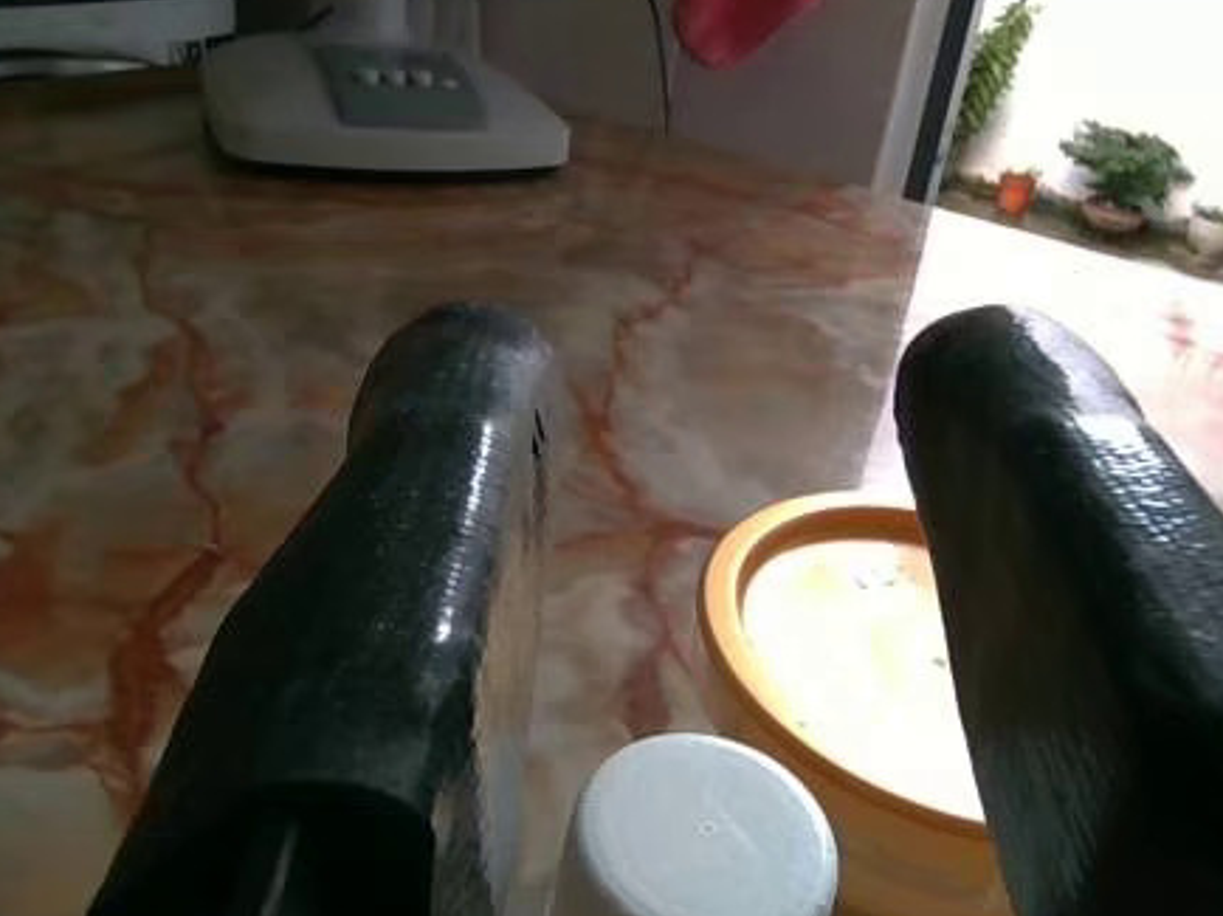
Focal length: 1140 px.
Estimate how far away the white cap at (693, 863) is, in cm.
12.0
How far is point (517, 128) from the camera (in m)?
0.777
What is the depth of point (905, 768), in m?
0.246
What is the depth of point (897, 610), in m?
0.304
